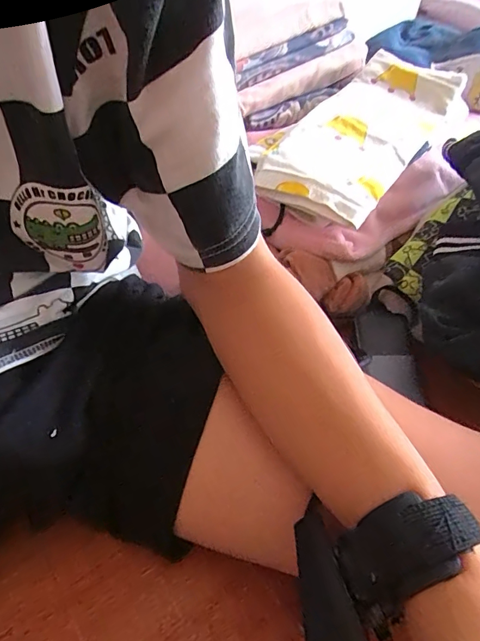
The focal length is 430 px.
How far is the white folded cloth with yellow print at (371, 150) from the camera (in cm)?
49.9
